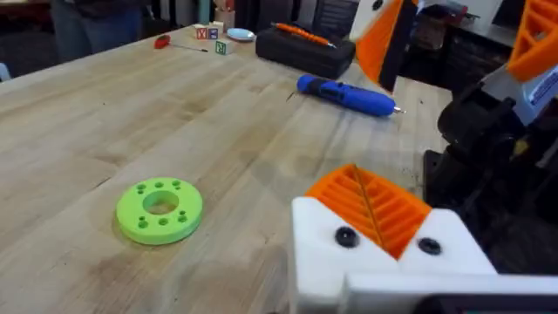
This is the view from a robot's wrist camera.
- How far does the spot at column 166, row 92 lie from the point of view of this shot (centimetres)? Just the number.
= 60.1
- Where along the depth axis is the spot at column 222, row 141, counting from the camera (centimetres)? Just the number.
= 50.0
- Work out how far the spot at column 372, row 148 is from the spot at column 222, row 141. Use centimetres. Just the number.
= 26.2
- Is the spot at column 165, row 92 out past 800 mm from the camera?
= no
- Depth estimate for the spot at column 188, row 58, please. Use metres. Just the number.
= 0.748
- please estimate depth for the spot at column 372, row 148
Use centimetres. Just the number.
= 56.0
